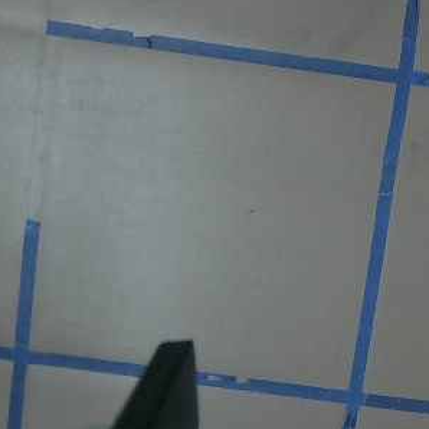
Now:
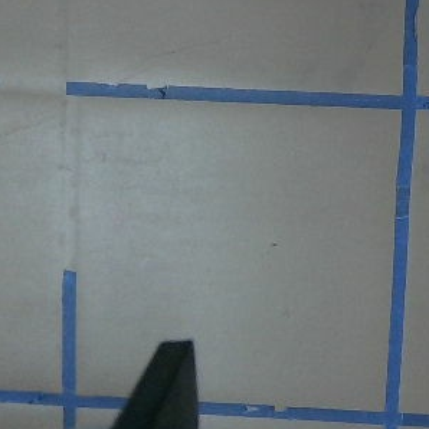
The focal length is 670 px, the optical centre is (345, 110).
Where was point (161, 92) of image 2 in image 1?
[148, 41]
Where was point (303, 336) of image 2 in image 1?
[272, 306]
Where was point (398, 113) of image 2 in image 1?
[391, 86]
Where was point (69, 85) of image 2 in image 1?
[51, 24]
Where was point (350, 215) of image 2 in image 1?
[333, 187]
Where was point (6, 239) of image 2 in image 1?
out of view
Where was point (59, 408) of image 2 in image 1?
[10, 363]
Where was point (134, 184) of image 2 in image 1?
[110, 136]
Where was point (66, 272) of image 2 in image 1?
[30, 222]
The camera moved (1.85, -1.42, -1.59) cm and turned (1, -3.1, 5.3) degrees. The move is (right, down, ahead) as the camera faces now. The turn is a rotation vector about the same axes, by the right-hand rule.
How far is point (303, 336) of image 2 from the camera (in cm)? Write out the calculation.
Same point in image 1: (272, 306)
Lens distortion: small
Without the rotation = (272, 306) rotated by (-1, 3.1, -5.3) degrees = (327, 322)
Disparity in x = 327 − 303 = 24 px
Pixels from centre = 327 − 345 = -18 px
Depth = (focal length × move right − pixels from centre × move ahead) ÷ disparity = (670 × 1.85 − (-18) × (-1.59)) ÷ 24 = (1239.5 − 28.62) ÷ 24 = 1210.88 ÷ 24 = 50.5 cm
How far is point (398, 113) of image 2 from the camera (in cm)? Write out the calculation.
Same point in image 1: (391, 86)
Lens distortion: small
Without the rotation = (391, 86) rotated by (-1, 3.1, -5.3) degrees = (426, 92)
Disparity in x = 426 − 398 = 28 px
Pixels from centre = 426 − 345 = 81 px
Depth = (focal length × move right − pixels from centre × move ahead) ÷ disparity = (670 × 1.85 − 81 × (-1.59)) ÷ 28 = (1239.5 − (-128.79)) ÷ 28 = 1368.29 ÷ 28 = 48.9 cm
